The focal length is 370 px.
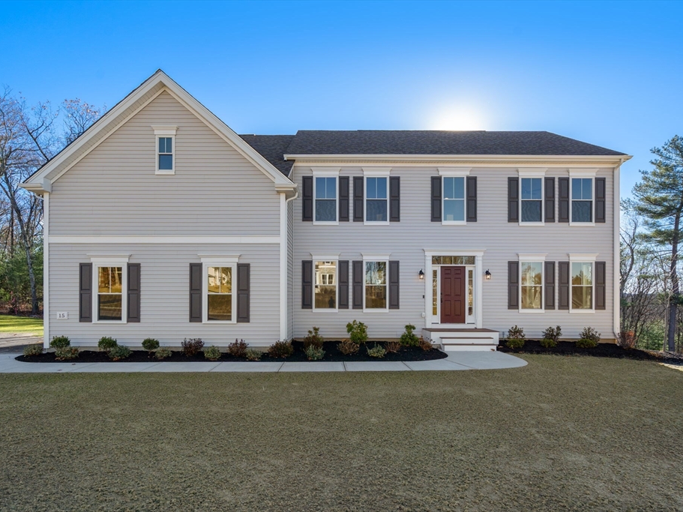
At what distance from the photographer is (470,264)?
45.9ft

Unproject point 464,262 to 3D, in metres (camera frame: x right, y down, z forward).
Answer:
(4.66, 0.25, 14.01)

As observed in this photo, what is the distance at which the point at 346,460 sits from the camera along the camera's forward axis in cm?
459

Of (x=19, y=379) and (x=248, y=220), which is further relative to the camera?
(x=248, y=220)

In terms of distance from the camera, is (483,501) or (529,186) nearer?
(483,501)

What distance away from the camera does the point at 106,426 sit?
18.5ft

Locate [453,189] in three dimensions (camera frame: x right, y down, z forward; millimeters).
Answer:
(4268, -2547, 14028)

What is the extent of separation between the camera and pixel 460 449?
4960 millimetres

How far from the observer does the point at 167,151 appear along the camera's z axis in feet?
38.7

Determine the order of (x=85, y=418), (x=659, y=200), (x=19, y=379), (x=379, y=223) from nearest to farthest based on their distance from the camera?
(x=85, y=418) < (x=19, y=379) < (x=379, y=223) < (x=659, y=200)

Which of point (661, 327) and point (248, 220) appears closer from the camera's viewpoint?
point (248, 220)

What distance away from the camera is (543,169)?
46.0 feet

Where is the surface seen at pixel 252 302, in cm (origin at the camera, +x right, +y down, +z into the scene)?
(-287, 148, 1165)

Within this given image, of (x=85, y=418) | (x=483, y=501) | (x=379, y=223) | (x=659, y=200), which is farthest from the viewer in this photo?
(x=659, y=200)

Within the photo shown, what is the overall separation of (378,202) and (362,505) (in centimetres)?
1134

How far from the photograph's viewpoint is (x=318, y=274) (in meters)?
13.8

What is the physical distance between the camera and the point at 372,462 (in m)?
4.53

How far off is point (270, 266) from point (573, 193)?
38.4 ft

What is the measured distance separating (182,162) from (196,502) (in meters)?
10.5

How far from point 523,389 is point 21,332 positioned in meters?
20.7

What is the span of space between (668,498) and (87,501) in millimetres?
5924

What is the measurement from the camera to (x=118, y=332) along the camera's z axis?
1150 centimetres

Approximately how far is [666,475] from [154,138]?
546 inches
